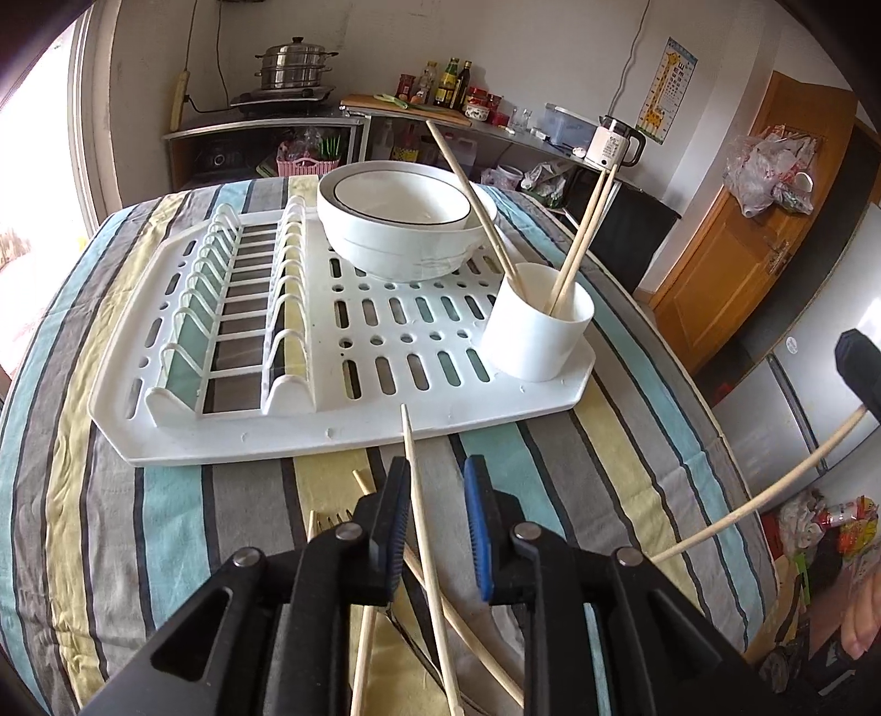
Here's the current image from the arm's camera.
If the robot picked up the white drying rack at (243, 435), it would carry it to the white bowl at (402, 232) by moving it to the right in the frame.
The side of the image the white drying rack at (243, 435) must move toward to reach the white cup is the right.
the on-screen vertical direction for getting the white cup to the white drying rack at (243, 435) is down
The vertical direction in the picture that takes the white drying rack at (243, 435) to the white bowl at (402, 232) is up.
